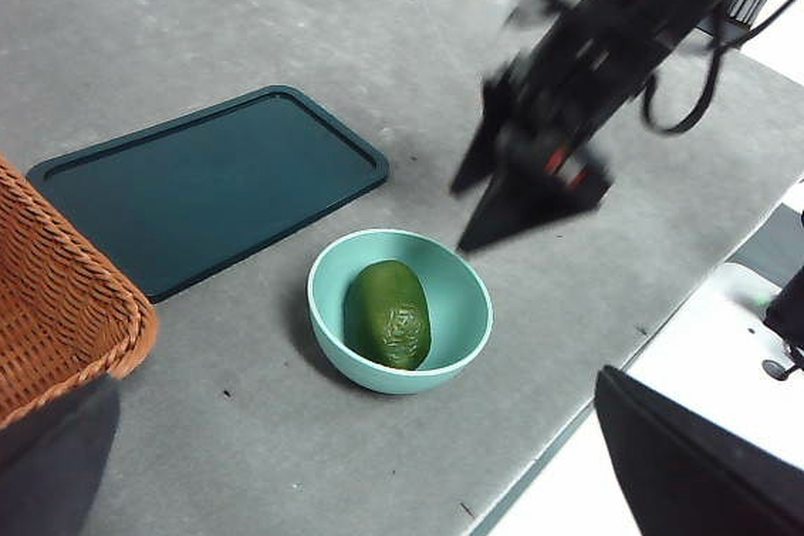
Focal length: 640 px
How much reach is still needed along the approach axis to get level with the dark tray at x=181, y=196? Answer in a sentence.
The dark tray at x=181, y=196 lies ahead of the gripper tips, along the gripper axis, by 386 mm.

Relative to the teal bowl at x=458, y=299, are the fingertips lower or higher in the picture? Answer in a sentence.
The fingertips are lower in the picture.

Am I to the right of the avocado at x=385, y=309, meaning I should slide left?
No.

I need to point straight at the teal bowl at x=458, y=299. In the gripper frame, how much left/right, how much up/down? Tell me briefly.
Shift 67 mm to the right and 128 mm down.

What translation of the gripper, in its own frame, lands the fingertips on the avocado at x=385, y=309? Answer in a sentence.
Move the gripper 15 mm to the right, 122 mm down and 269 mm forward.

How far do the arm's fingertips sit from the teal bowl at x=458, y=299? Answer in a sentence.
The separation between the fingertips and the teal bowl at x=458, y=299 measures 330 mm.

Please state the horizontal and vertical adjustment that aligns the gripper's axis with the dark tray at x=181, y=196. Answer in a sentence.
The gripper should go 144 mm to the left and 82 mm down.

